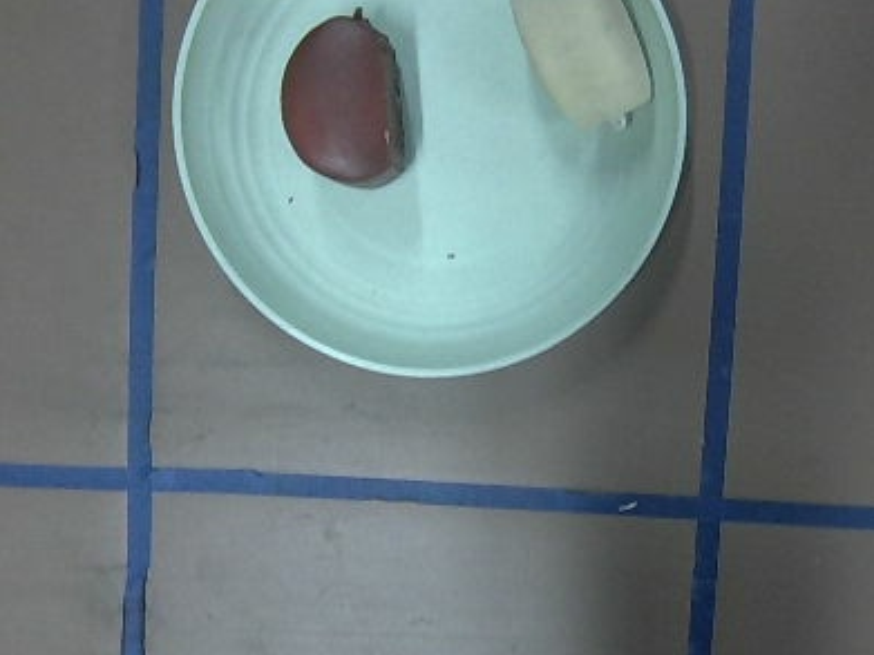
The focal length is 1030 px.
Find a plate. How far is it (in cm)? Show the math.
Location: (457, 269)
Edges: (175, 116), (685, 116)
Span in the image = 685 - 175 = 510 px
Physical span ≈ 20.0 cm
Depth = focal length * physical span / span in the image = 1030 * 20.0 / 510 = 40.4 cm
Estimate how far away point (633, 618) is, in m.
0.441
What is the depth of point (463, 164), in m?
0.426
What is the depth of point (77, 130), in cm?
43.0
